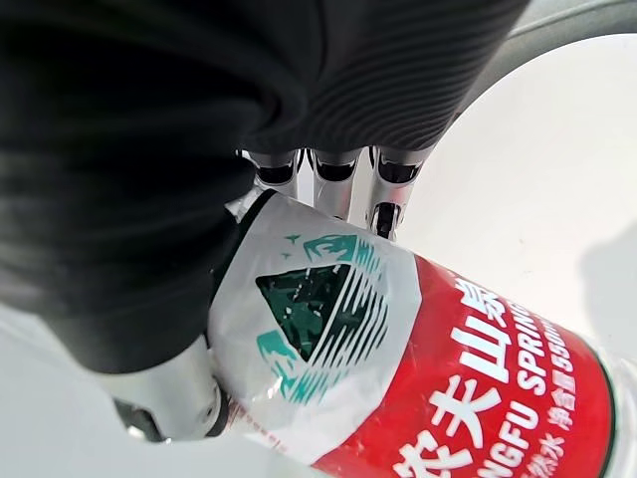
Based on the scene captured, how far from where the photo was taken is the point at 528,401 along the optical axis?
3.15 inches

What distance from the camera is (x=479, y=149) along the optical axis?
0.333 metres

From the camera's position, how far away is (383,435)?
3.37 inches

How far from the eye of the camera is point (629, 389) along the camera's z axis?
83 mm

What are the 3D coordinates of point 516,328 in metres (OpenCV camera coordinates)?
(0.063, 0.023, 0.091)

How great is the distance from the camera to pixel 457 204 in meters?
0.355

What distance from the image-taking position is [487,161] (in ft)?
1.042

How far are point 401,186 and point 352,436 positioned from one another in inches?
3.55

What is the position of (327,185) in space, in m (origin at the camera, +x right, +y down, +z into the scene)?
(0.008, -0.030, 0.135)

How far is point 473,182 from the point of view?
334 millimetres

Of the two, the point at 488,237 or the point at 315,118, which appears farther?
the point at 488,237

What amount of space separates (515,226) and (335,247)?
0.830ft

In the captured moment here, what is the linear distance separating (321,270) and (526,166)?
274 mm

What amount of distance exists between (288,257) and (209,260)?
0.114 ft

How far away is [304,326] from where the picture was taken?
87 millimetres

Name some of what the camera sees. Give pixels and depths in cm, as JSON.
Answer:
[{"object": "bottle", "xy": [418, 369], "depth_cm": 8.6}]

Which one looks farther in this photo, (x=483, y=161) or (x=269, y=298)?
(x=483, y=161)

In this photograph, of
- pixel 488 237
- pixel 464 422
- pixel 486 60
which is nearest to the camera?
pixel 486 60
